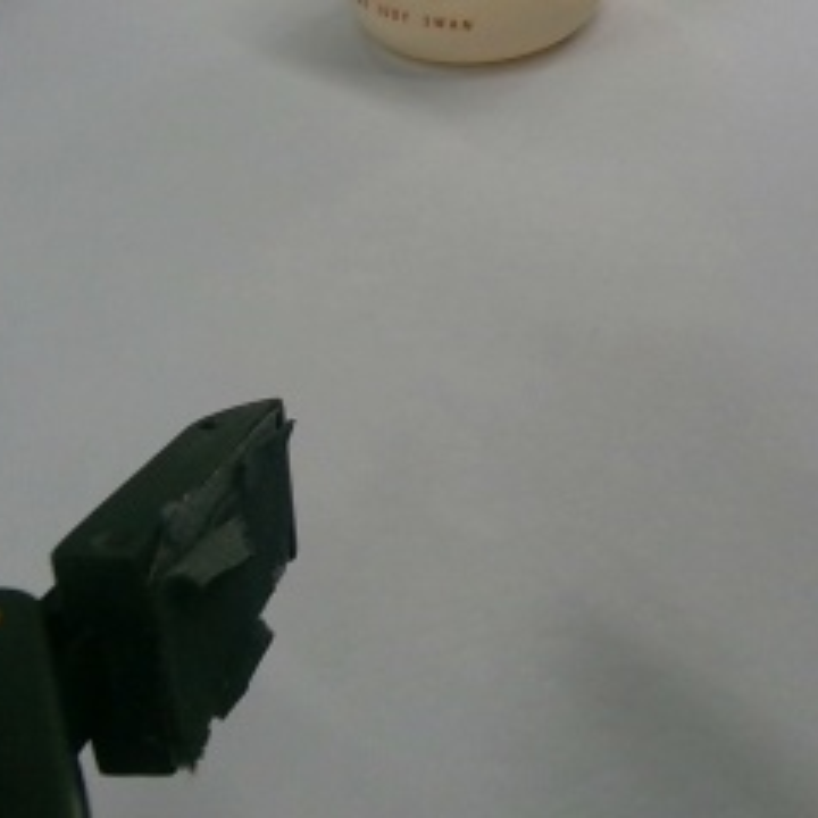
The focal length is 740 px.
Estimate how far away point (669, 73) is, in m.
0.267
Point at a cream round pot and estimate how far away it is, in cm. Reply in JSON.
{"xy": [485, 39], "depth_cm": 26.2}
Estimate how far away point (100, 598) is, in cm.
6.5
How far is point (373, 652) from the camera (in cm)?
14.8
